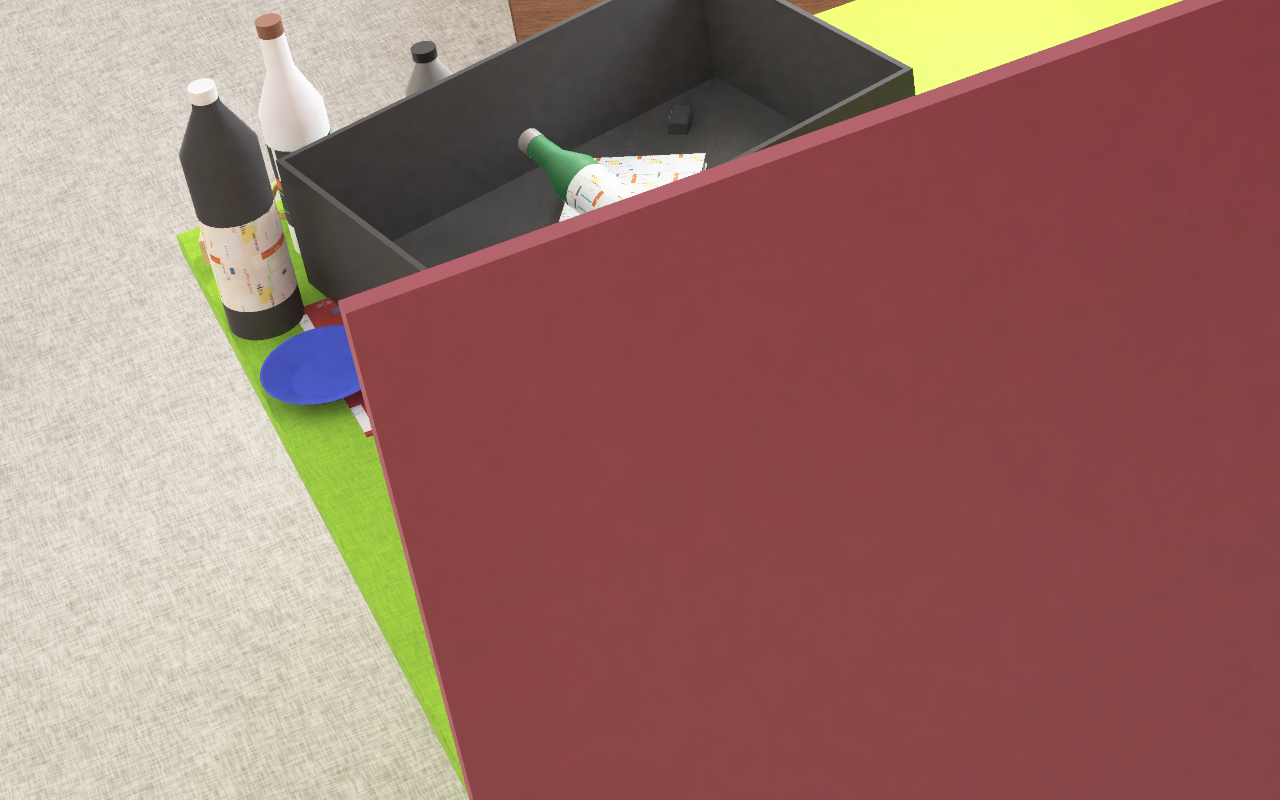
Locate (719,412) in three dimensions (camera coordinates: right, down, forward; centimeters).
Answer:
(6.6, 1.0, 226.9)

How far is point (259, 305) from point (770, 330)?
38.33 inches

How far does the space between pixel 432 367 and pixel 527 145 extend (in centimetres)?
107.3

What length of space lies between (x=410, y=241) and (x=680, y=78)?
41.5 centimetres

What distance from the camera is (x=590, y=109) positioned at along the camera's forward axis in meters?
3.29

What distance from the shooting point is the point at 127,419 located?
4.30m

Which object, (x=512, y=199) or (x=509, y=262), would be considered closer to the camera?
(x=509, y=262)

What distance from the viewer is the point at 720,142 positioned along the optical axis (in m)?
3.27

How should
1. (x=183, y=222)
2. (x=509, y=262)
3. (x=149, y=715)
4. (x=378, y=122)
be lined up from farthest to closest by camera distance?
(x=183, y=222)
(x=149, y=715)
(x=378, y=122)
(x=509, y=262)

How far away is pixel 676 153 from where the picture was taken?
10.708ft

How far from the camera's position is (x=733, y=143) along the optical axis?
3263 mm

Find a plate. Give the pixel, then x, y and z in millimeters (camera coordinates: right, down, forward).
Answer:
(311,368), at (-364, -35, 3020)

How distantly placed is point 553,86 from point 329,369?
1.562 ft

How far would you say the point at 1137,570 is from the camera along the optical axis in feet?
8.44

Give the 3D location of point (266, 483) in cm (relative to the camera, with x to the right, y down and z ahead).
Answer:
(-56.5, 12.6, 411.7)

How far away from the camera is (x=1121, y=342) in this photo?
240.6 centimetres

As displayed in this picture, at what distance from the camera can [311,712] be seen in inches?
145.81

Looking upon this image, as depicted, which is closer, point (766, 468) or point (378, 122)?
point (766, 468)
